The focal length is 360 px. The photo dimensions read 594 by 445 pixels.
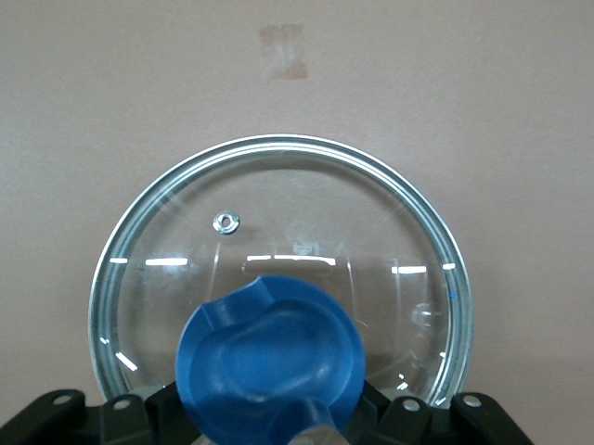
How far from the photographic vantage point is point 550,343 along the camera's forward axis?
7.24 inches

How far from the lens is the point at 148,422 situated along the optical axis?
0.312 feet

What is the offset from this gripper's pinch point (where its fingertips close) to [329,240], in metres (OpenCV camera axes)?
(0.025, -0.055, 0.013)

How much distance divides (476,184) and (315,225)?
86 millimetres

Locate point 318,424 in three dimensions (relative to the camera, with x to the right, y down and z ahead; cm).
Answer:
(0.5, 5.6, 10.0)

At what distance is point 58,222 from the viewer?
185 millimetres

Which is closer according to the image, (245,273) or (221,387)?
(221,387)

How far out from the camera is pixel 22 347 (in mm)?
185

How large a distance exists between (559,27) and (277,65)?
0.475 feet

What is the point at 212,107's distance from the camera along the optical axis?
0.603 ft

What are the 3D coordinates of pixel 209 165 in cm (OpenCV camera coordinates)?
(-4.4, -3.0, 17.5)

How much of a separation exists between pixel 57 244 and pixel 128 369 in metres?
0.074

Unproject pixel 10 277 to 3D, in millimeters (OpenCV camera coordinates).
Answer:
(-150, 27, 185)

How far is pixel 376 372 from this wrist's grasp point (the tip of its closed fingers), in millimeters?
50

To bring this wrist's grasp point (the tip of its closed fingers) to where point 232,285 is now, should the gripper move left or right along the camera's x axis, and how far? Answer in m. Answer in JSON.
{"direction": "left", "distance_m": 0.023}

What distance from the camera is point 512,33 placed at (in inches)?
7.20

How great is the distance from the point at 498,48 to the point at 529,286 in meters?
0.124

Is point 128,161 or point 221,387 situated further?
point 128,161

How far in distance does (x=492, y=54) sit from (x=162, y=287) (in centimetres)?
20.5

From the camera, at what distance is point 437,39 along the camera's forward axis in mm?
183

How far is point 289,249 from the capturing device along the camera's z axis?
0.177 meters

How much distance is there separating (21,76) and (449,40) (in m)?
0.221

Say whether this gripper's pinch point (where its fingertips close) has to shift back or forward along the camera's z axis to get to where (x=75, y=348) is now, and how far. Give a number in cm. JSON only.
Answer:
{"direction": "forward", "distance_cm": 2.1}

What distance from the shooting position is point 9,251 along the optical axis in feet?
0.607

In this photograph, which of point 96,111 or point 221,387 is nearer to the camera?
point 221,387
